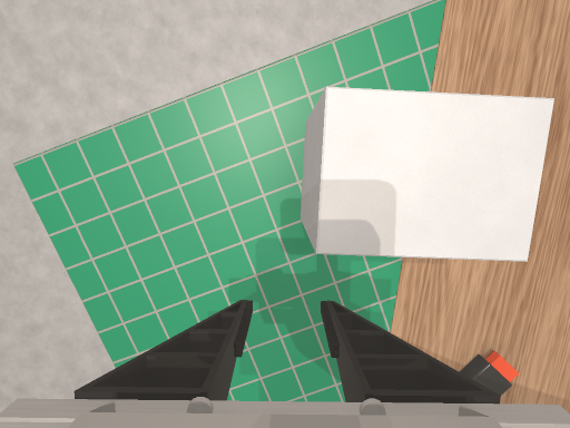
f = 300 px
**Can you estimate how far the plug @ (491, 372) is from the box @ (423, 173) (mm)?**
206

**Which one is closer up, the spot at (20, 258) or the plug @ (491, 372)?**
plug @ (491, 372)

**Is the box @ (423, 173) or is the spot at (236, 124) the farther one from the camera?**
spot at (236, 124)

